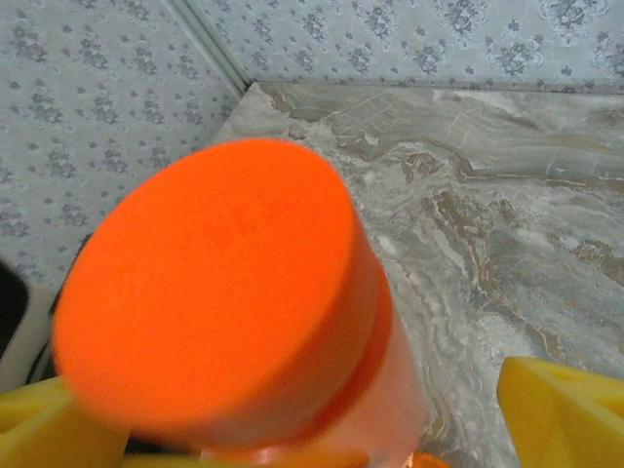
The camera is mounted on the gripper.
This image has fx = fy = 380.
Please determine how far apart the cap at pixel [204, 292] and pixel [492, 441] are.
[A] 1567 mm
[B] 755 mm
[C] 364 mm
[C] 364 mm
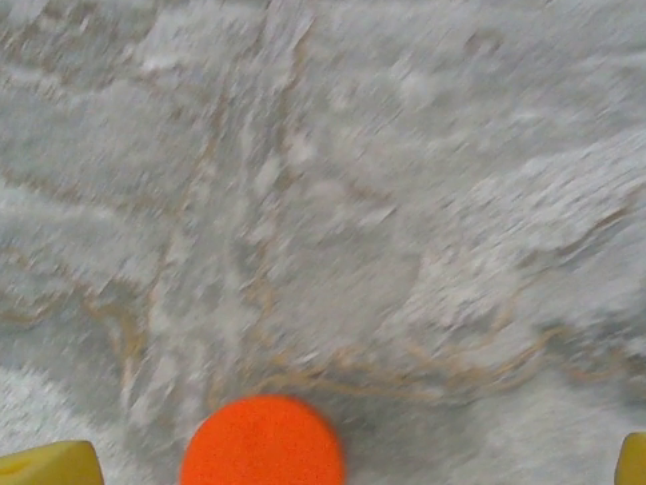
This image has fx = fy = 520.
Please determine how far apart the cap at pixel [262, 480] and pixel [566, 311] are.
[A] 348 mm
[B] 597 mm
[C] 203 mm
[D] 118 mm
[D] 118 mm
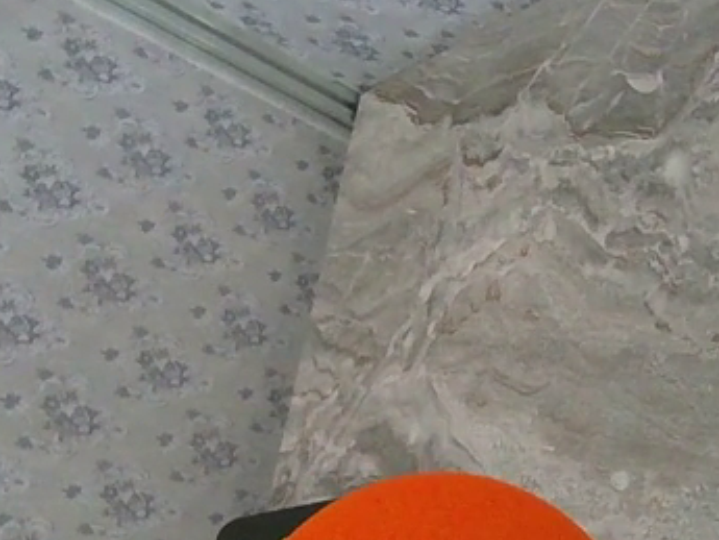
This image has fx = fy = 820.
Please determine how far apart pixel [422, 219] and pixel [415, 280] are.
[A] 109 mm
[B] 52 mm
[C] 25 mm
[B] 52 mm
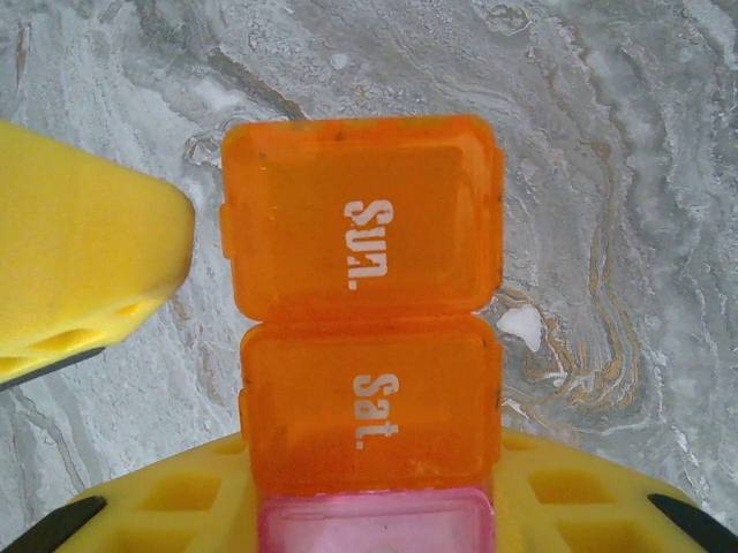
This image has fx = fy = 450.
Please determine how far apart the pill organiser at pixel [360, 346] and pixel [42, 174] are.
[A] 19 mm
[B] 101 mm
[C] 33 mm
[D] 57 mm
[D] 57 mm
